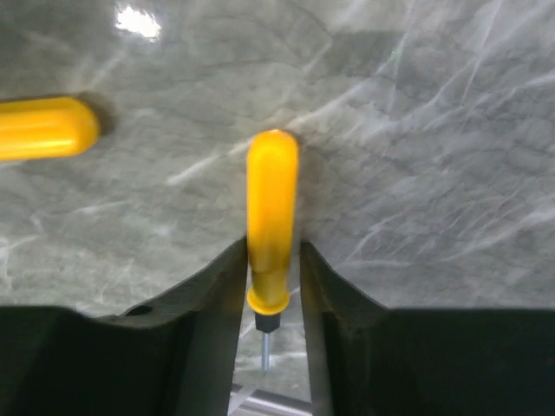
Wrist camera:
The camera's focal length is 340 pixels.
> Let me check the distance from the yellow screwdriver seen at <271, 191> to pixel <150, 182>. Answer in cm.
Approx. 5.3 cm.
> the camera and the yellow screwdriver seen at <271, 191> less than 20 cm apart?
Yes.
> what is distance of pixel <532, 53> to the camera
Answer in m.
Approx. 0.100 m.
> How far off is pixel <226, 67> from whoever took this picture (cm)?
Approx. 10.8 cm.
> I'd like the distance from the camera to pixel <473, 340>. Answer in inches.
Approx. 1.3 in.
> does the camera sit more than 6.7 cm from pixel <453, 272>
Yes.
